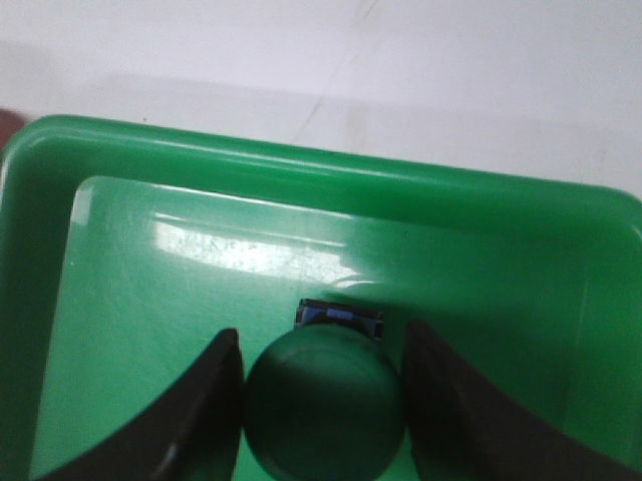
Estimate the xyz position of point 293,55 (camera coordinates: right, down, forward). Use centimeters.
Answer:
(-1.0, -7.3, 20.9)

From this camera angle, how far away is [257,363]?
0.389 feet

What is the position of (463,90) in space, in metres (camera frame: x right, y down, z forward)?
(0.058, -0.055, 0.197)

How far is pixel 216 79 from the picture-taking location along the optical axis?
0.213 metres

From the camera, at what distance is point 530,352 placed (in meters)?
0.190

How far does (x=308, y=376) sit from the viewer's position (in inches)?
4.50

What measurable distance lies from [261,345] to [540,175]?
0.425 feet

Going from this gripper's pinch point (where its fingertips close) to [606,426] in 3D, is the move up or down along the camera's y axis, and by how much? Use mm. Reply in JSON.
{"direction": "down", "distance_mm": 35}

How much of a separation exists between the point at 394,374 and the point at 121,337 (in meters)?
0.143

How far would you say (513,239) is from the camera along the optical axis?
19.2 centimetres

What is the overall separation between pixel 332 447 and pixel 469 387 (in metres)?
0.042

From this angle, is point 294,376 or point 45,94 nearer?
point 294,376

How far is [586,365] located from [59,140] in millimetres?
217

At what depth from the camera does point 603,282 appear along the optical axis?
18.0 centimetres

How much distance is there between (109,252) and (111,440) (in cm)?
15.8

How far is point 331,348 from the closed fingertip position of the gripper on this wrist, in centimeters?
0.4

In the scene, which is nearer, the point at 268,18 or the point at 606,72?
the point at 606,72

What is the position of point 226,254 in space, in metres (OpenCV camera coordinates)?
(-0.039, 0.011, 0.209)

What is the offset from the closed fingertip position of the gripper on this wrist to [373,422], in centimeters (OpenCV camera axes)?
(1.0, 1.2, -0.5)

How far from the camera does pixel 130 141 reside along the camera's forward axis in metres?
0.190

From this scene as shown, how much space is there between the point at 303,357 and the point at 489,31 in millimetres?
152

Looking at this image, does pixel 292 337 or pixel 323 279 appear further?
pixel 323 279

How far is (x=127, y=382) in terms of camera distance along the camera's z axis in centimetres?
21.3

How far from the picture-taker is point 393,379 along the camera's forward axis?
11.5 cm

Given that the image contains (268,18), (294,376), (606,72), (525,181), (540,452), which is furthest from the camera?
(268,18)

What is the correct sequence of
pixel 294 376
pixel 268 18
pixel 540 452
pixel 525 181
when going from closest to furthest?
pixel 540 452
pixel 294 376
pixel 525 181
pixel 268 18

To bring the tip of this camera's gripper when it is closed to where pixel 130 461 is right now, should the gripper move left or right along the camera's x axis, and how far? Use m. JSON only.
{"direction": "left", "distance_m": 0.028}
